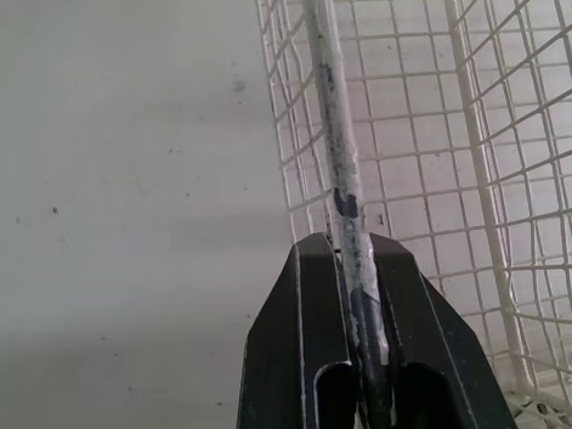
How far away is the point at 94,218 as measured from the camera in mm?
151

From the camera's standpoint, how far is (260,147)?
164 millimetres

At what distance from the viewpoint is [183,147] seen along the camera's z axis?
0.159m

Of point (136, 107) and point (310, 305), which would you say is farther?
point (136, 107)

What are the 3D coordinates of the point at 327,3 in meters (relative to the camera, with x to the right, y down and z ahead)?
(0.006, -0.029, 0.066)

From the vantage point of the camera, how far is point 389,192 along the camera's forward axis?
17.0 cm

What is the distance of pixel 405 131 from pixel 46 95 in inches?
4.79

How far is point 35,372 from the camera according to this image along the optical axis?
0.461 feet

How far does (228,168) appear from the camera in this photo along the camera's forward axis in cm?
16.1

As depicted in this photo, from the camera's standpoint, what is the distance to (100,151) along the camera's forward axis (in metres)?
0.154

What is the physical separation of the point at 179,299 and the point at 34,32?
97 millimetres

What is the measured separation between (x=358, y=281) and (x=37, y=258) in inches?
4.58

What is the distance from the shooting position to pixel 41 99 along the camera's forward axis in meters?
0.152

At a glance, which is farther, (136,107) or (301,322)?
(136,107)

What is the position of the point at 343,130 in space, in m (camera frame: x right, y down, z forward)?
(0.008, -0.012, 0.066)

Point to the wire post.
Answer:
(334,148)

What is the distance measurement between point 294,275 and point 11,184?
0.112 metres

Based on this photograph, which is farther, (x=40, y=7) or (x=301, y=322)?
(x=40, y=7)
